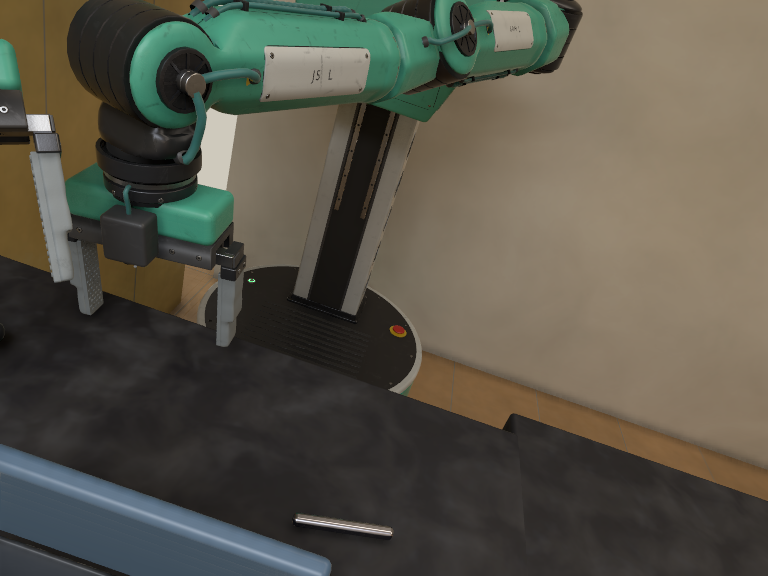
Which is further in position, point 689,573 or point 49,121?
point 689,573

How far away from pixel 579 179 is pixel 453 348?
27.25 inches

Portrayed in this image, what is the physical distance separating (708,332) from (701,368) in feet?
0.449

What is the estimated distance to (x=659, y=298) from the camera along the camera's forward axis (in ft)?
5.427

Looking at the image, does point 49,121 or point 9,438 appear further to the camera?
point 9,438

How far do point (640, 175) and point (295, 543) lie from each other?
1.465m

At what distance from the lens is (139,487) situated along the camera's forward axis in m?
0.351

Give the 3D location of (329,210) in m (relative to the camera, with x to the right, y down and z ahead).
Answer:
(-0.131, -0.186, 1.292)

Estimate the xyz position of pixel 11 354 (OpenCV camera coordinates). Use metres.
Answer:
(-0.285, 0.051, 0.412)

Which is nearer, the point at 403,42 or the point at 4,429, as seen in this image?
the point at 4,429

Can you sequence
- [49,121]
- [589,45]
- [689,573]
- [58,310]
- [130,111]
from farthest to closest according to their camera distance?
[589,45], [58,310], [689,573], [130,111], [49,121]

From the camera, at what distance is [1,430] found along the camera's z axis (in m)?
0.356

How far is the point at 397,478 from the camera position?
1.372ft

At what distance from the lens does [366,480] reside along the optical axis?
1.338 ft

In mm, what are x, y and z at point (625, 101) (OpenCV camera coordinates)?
(637, -492, 1419)

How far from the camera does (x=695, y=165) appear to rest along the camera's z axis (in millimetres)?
1462

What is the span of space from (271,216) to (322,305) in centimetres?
47.5

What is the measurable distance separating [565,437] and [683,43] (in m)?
1.249

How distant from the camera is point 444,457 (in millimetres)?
451

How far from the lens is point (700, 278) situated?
5.263ft

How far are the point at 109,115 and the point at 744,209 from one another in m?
1.642

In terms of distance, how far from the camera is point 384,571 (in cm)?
35.0

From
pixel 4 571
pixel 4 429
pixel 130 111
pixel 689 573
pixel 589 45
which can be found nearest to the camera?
pixel 4 571
